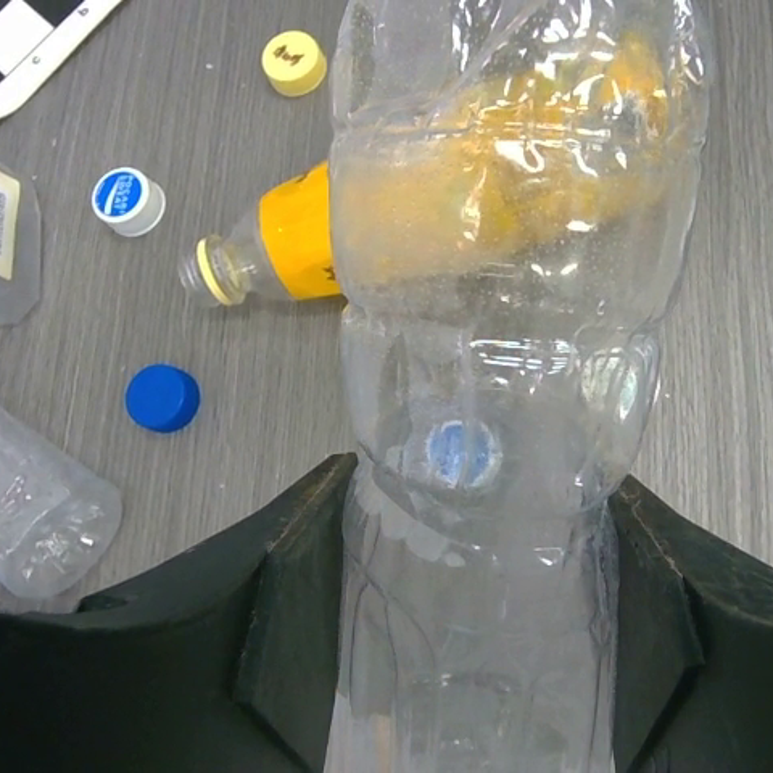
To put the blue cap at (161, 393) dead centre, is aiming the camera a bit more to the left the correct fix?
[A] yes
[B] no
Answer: [A] yes
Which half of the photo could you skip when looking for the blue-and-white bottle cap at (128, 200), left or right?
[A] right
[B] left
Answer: [A] right
